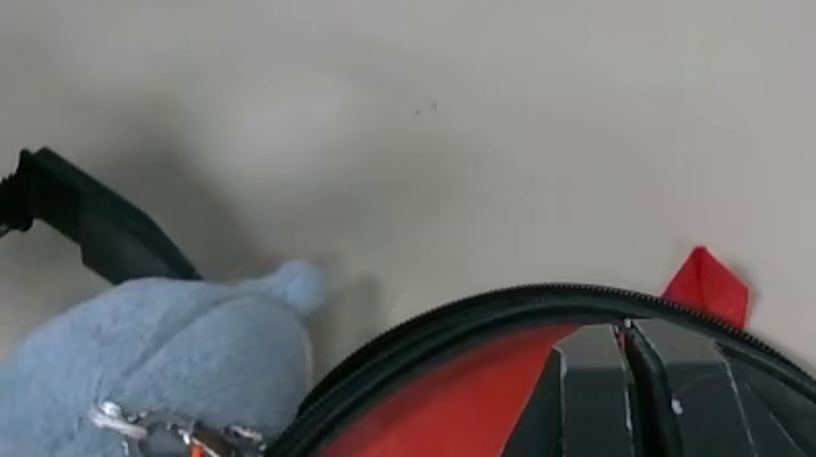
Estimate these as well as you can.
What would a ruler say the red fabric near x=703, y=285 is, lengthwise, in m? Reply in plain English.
That's around 0.022 m.
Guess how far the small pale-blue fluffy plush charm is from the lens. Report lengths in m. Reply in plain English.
That's 0.204 m.
